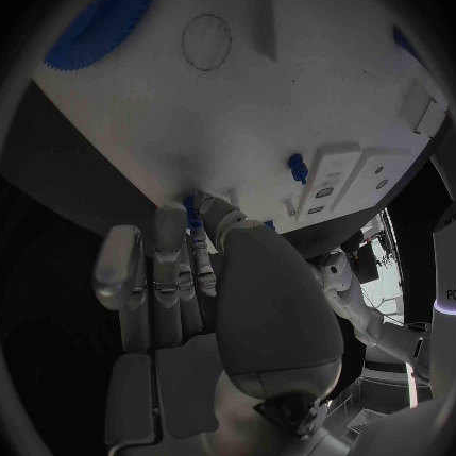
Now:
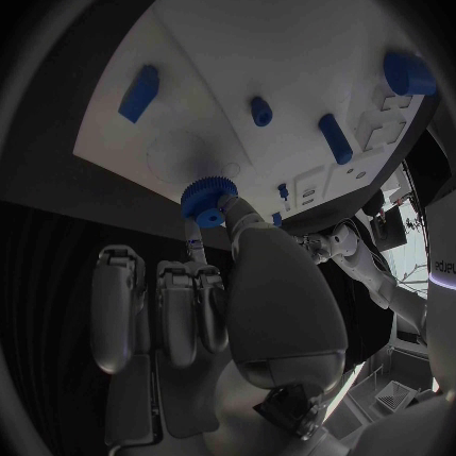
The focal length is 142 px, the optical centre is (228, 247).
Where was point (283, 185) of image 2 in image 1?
[298, 159]
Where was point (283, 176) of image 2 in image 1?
[306, 134]
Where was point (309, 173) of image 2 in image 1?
[342, 148]
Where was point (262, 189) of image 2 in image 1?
[263, 152]
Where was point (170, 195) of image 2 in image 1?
[69, 103]
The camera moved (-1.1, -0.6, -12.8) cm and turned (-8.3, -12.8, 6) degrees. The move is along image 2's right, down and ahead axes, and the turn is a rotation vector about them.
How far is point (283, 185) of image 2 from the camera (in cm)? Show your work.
In image 1: (298, 159)
Lens distortion: too large to triangulate
Estimated depth: about 20.6 cm
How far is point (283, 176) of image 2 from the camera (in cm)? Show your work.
In image 1: (306, 134)
Lens distortion: too large to triangulate
Estimated depth: about 19.0 cm
